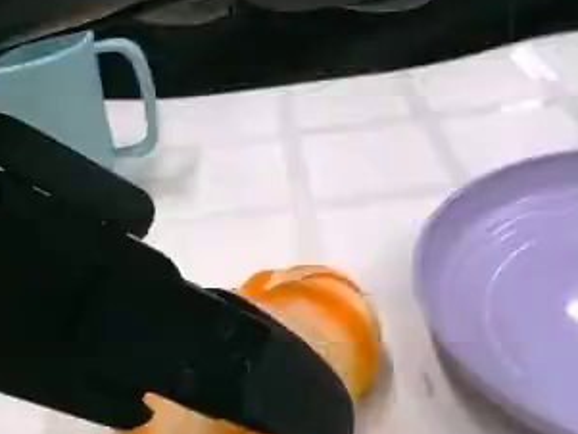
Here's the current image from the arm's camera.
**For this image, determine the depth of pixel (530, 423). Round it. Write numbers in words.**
Twenty-five centimetres

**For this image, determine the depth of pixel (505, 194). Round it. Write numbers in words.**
Thirty-six centimetres

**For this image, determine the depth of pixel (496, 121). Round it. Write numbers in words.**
Forty-seven centimetres

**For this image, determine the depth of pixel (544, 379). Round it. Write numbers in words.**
Twenty-eight centimetres

